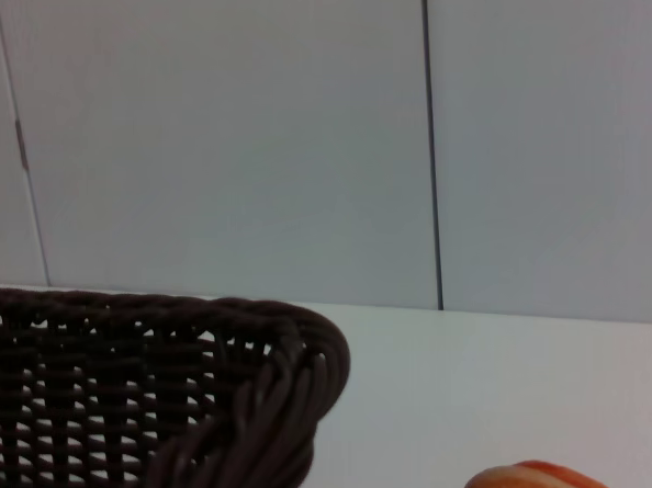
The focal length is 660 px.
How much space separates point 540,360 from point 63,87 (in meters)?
0.50

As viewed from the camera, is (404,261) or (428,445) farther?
(404,261)

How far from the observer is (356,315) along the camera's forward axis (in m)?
0.62

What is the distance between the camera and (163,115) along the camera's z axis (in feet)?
2.04

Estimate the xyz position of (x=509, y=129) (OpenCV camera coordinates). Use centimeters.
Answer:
(14.4, -9.0, 52.3)

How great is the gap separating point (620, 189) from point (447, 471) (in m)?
0.26

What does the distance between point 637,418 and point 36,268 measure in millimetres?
605

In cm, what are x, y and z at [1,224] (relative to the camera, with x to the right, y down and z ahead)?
(-35.0, -2.1, 72.7)

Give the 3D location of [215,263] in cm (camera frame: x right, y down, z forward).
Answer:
(-11.0, 2.0, 66.4)

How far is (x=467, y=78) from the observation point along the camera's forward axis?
0.52 metres

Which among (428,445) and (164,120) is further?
(164,120)

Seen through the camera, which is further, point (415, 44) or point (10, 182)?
point (10, 182)

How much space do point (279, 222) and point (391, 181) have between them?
0.12 metres

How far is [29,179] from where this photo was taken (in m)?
0.69

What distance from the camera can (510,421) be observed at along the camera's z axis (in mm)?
460

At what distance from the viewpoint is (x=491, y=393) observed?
491 mm

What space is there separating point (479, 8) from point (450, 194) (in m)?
0.15

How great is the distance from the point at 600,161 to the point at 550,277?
4.17 inches

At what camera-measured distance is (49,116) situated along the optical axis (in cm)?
65.9

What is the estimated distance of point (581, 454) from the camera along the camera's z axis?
0.42 m

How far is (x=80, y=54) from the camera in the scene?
62.3cm
